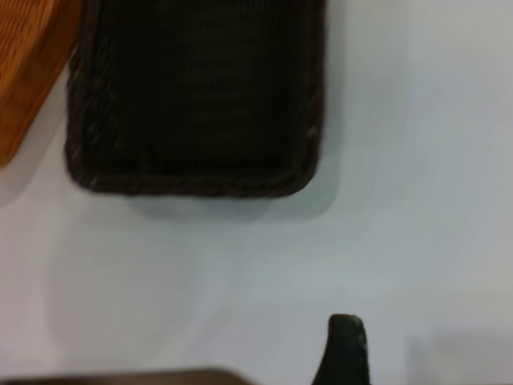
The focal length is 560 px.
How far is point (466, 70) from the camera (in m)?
0.50
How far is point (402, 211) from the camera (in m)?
0.48
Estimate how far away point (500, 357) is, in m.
0.44
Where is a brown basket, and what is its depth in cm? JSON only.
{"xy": [196, 85], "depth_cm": 54.2}
